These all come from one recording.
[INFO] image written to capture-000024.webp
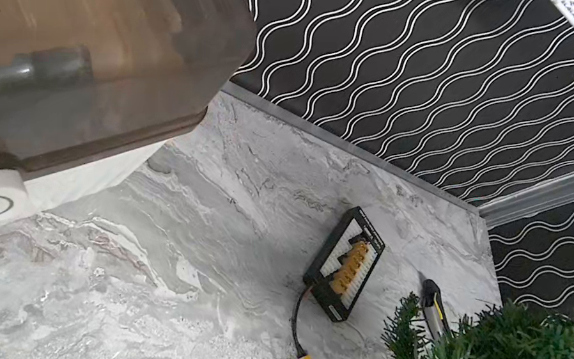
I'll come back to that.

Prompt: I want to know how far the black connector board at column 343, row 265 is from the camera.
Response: Around 53.4 cm

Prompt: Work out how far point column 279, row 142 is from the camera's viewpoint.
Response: Around 56.5 cm

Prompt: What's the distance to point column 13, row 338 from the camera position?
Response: Around 28.4 cm

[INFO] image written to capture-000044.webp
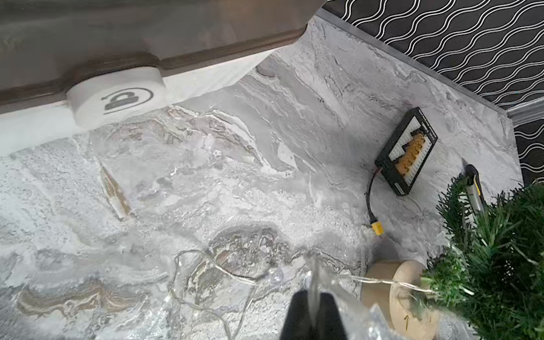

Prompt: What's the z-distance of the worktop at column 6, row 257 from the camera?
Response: Around 28.7 cm

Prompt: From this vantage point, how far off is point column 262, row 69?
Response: Around 42.2 cm

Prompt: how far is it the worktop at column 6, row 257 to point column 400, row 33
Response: Around 59.8 cm

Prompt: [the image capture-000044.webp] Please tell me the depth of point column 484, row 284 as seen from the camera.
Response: Around 29.4 cm

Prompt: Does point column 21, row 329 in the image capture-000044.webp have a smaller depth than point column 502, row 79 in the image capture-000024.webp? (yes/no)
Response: Yes

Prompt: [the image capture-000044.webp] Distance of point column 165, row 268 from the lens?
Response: Around 33.5 cm

